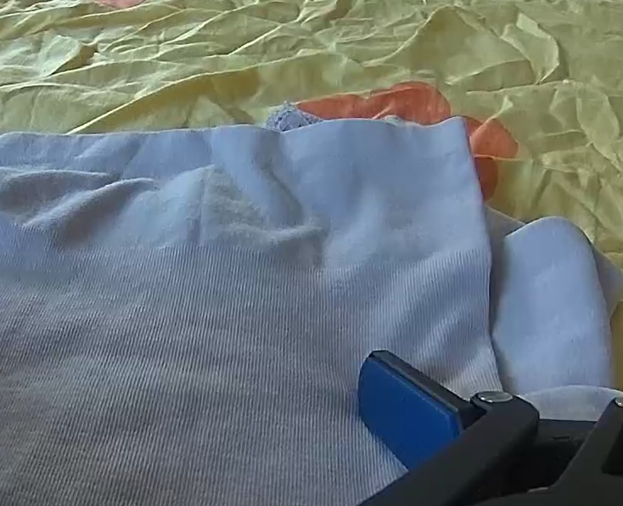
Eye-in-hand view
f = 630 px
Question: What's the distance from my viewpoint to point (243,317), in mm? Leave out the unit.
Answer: 172

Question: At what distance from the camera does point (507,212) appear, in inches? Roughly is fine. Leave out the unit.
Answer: 9

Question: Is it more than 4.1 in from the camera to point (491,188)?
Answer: Yes.

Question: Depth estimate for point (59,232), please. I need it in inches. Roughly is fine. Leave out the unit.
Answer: 8

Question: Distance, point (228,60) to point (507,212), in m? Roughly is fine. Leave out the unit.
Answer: 0.18

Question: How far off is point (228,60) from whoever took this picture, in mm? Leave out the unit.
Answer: 331

